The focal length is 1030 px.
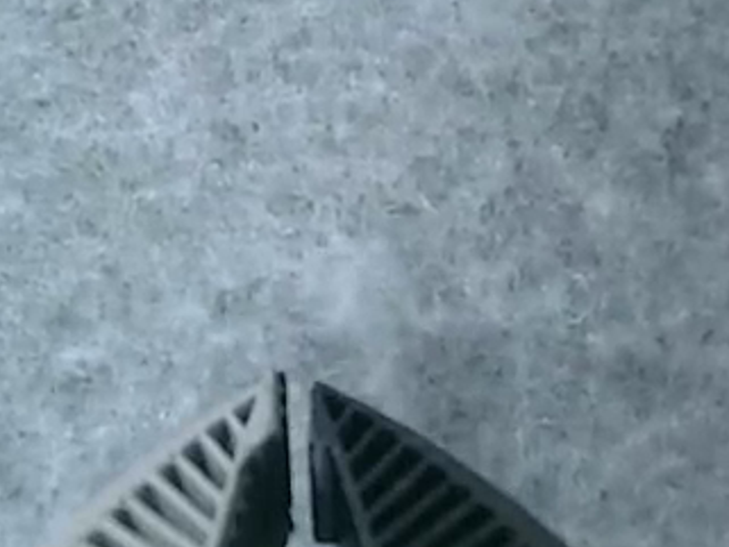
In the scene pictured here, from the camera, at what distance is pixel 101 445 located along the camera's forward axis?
0.503 ft

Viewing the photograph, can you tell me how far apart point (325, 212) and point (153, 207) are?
0.027 meters

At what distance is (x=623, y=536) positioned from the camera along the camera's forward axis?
0.514 ft

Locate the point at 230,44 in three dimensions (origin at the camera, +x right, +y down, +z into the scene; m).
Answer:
(-0.021, -0.037, 0.166)

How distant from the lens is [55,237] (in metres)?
0.158

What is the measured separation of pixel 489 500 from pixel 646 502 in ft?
0.212

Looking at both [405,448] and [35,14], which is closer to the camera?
[405,448]

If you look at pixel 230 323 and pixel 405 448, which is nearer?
pixel 405 448

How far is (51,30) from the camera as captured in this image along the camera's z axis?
164 mm

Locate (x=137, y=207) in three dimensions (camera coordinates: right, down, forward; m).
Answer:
(-0.035, -0.010, 0.160)

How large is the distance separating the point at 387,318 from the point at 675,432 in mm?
48

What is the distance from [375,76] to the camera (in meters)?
0.166

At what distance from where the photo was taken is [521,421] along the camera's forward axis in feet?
0.519

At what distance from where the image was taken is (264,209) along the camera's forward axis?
161 mm

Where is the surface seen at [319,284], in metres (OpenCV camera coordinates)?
(-0.007, 0.002, 0.160)

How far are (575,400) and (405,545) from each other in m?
0.065

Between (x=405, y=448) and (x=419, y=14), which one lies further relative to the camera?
(x=419, y=14)

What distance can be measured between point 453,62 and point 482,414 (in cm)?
5.7

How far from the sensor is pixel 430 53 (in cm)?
16.8

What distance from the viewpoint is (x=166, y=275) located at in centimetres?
15.8

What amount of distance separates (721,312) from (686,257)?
0.010 metres
